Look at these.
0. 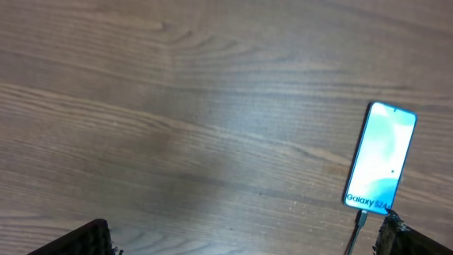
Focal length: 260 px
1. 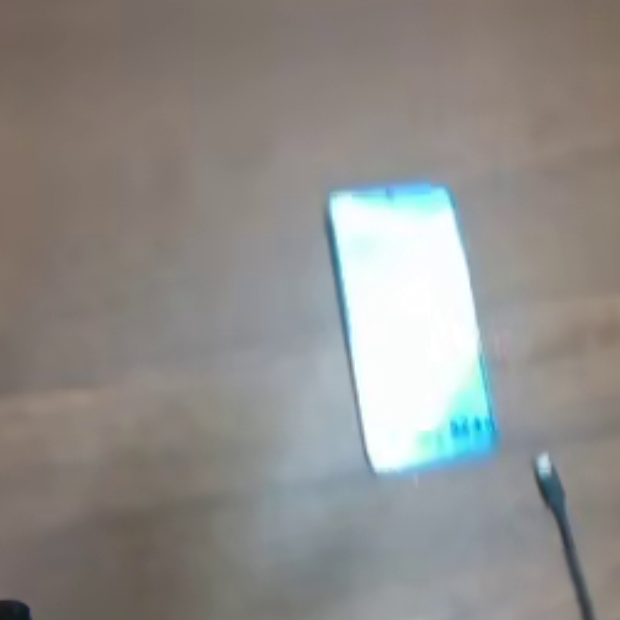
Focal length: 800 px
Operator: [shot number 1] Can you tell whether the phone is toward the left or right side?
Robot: Right
